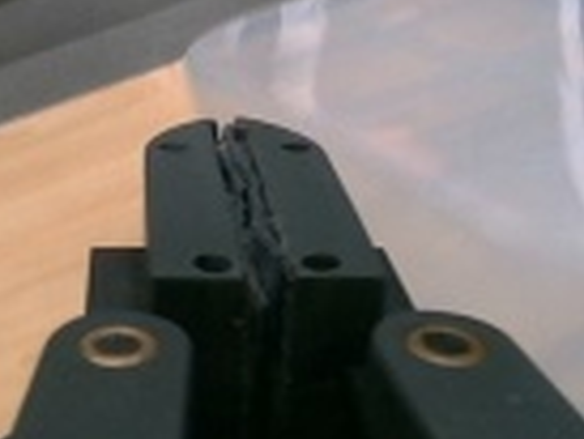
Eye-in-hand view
Taking depth into account, the surface at <155, 368> and the surface at <61, 202> are 428 millimeters apart.
Looking through the camera, the surface at <121, 27> is about 1733 millimeters away.
The vector from the surface at <121, 27> to the surface at <78, 49> has a length of 97 millimeters.
Measured from the camera, the surface at <317, 300> is 81 millimeters away.
